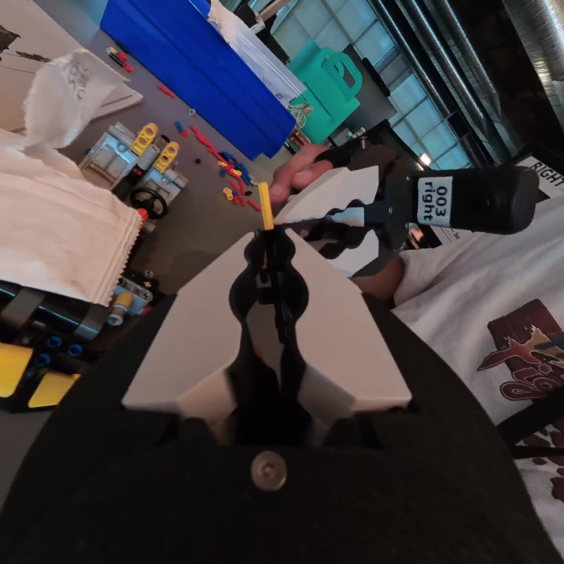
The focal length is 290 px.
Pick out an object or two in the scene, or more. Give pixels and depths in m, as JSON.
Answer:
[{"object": "grey desk", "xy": [188, 221], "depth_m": 0.266}]

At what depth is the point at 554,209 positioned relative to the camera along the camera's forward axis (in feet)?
1.11

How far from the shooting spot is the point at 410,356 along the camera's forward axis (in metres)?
0.08

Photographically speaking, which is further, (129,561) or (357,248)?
(357,248)

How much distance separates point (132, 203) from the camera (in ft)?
0.59

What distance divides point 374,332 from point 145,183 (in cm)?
18.5

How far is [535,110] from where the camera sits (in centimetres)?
430.7

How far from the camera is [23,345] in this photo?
100 millimetres

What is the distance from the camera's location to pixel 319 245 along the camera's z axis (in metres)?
0.22

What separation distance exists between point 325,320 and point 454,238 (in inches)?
31.14

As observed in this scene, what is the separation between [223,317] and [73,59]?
132 mm

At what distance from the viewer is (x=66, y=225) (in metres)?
0.12

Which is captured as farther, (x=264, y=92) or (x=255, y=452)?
(x=264, y=92)

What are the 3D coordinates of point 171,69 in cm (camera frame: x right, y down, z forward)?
(-15.6, -29.9, 38.9)

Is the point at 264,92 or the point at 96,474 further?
the point at 264,92

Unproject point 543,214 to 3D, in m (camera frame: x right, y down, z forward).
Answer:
(0.301, -0.079, 0.345)

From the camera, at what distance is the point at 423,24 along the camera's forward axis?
15.434 ft

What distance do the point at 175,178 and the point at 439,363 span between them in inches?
7.53
